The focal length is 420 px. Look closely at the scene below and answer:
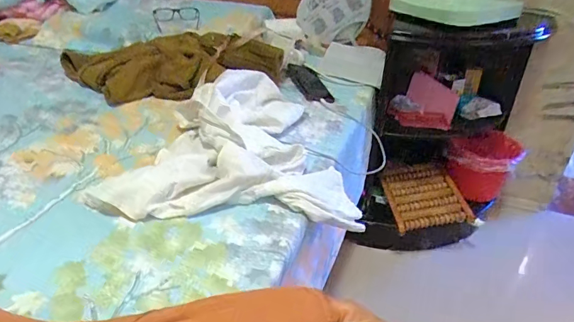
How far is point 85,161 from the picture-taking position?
29.36 inches

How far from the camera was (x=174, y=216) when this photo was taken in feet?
2.046

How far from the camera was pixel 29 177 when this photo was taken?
694 mm

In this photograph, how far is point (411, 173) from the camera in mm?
1312

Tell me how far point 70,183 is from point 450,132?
0.991 m

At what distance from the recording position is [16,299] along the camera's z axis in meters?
0.500

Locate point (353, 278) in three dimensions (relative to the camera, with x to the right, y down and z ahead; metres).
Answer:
(0.213, 0.379, 1.342)

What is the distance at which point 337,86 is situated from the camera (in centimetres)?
106.6

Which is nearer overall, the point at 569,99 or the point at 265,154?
the point at 265,154

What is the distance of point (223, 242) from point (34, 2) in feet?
3.454

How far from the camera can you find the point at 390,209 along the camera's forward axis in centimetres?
131.3

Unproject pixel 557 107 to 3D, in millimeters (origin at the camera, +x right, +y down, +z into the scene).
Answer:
(824, -164, 1274)

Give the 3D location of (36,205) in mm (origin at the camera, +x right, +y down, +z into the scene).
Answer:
(-389, 69, 649)

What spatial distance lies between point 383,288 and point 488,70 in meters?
0.751

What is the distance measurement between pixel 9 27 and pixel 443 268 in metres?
1.532

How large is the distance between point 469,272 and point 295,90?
2.978 ft

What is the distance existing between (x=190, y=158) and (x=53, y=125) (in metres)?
0.362

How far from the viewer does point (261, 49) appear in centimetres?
97.5

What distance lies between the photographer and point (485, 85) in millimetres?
1286

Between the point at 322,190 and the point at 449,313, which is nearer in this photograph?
the point at 322,190

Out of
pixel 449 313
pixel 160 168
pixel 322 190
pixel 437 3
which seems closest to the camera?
pixel 160 168

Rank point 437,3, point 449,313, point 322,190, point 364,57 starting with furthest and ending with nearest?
point 449,313 → point 364,57 → point 437,3 → point 322,190

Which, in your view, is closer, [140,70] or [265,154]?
[265,154]
